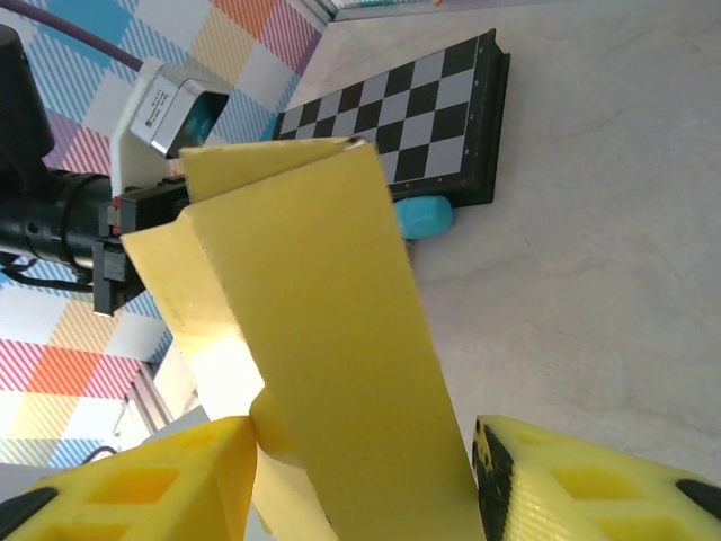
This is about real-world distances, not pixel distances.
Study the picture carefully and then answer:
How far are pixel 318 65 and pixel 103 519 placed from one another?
785mm

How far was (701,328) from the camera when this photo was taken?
1.003 ft

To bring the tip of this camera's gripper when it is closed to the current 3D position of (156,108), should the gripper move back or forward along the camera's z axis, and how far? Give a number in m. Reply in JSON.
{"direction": "forward", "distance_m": 0.122}

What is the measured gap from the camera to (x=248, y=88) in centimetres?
77.4

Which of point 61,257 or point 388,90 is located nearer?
point 61,257

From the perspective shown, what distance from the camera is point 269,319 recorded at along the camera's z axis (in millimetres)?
73

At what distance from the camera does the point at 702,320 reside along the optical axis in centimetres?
30.6

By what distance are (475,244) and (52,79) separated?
60.8 centimetres

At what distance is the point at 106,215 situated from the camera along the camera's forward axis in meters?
0.234

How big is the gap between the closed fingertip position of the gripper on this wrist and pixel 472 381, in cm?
33.3

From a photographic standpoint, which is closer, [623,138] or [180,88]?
[180,88]

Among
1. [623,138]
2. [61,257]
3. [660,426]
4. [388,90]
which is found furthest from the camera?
[388,90]

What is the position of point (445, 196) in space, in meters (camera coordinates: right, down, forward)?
(0.091, -0.076, 0.449)

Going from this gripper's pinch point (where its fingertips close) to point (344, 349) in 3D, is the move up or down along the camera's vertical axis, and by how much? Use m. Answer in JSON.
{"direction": "up", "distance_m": 0.022}

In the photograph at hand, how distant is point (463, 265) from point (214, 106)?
0.954 ft

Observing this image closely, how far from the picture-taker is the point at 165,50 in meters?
0.675

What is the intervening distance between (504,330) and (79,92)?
2.141ft

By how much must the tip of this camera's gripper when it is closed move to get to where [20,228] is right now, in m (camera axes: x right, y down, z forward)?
(-0.192, -0.060, 0.157)

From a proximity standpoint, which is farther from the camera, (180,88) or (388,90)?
(388,90)

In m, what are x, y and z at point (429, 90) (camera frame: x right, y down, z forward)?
(0.083, -0.202, 0.491)

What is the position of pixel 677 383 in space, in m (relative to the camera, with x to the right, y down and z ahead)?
(0.224, 0.078, 0.305)

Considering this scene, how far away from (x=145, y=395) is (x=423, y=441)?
823mm

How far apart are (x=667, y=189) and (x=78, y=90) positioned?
725 mm

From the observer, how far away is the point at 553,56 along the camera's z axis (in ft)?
1.473

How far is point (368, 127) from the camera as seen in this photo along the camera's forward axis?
540 millimetres

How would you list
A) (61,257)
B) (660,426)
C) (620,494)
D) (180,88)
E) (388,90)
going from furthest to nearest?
(388,90) > (660,426) > (61,257) > (180,88) > (620,494)

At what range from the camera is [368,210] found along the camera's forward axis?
0.073 meters
